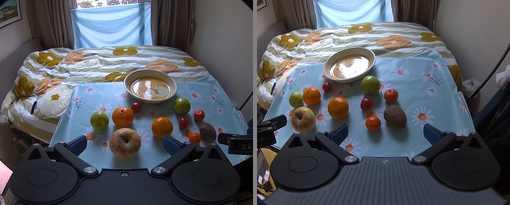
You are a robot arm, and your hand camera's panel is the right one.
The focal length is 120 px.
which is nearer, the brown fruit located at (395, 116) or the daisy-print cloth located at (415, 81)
The brown fruit, by the look of it.
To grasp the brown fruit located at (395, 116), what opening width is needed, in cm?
Something like 4.9 centimetres.
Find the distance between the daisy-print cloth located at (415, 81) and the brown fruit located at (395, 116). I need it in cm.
The distance is about 16.6 centimetres.
